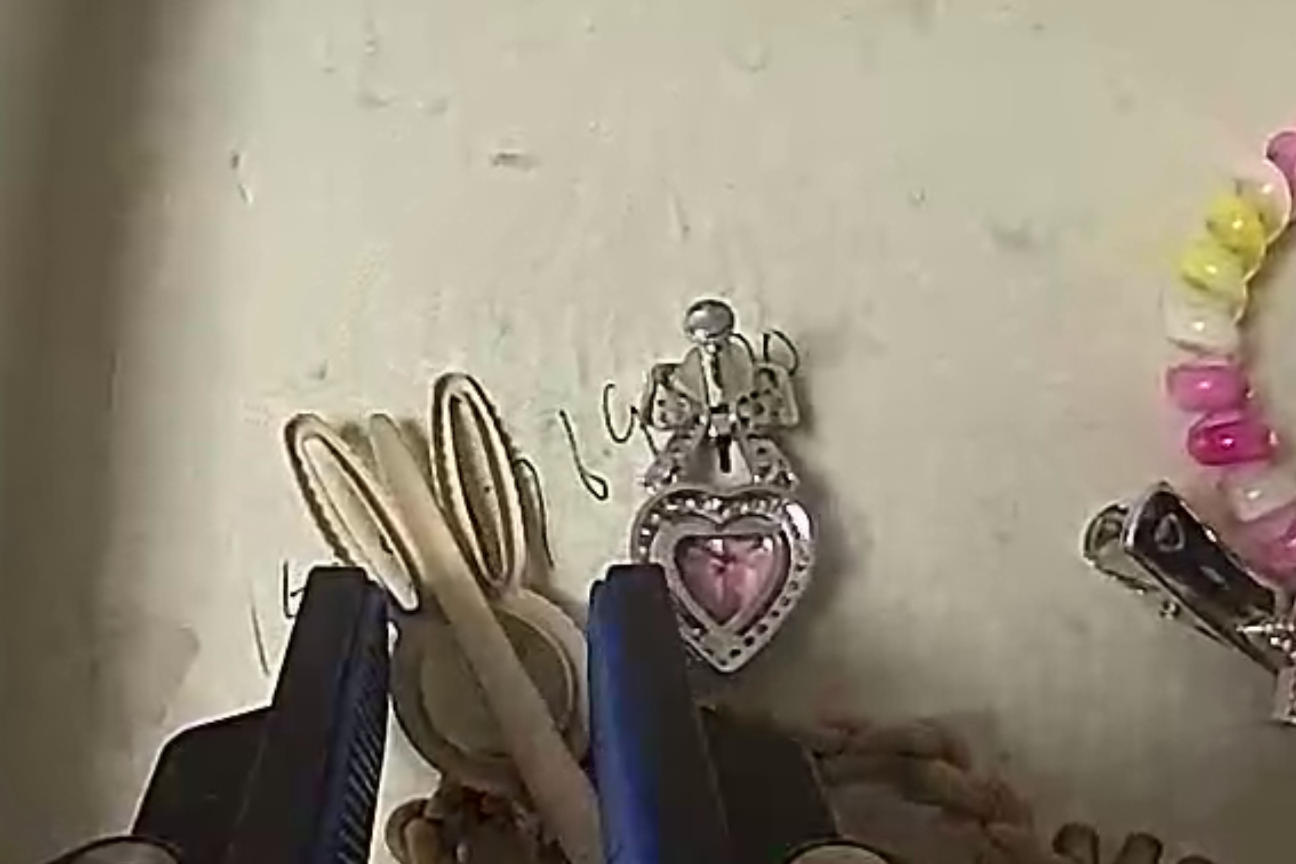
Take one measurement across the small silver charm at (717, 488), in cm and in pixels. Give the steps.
True size ≈ 1.6 cm
Endpoints: (641, 488), (796, 488)
Size in pixels = 796 - 641 = 155 px
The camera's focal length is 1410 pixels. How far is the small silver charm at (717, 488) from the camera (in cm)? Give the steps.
Depth = focal length * true size / size in pixels = 1410 * 1.6 / 155 = 14.6 cm
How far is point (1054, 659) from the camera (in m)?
0.13
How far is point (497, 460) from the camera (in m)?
0.14
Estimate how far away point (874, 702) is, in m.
0.13
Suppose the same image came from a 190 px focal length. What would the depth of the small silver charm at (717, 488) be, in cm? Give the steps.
Depth = focal length * true size / size in pixels = 190 * 1.6 / 155 = 2.0 cm
